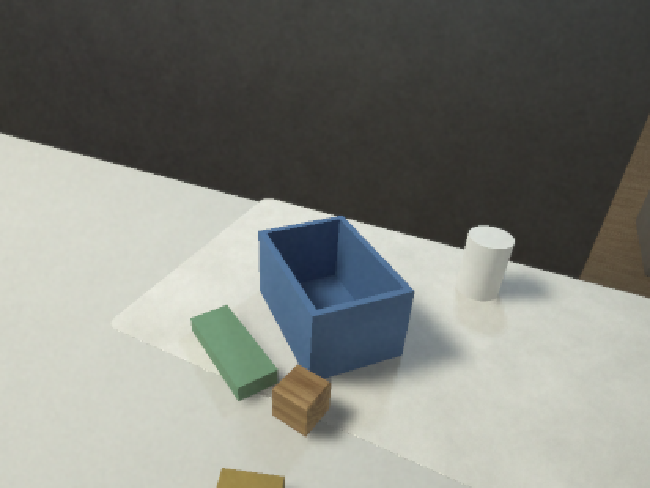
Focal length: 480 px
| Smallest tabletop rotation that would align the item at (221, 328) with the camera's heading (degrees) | 38 |
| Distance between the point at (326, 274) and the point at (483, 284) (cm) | 14.4 |
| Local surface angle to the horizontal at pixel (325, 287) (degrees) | 1 |
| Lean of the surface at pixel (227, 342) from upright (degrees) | 90 |
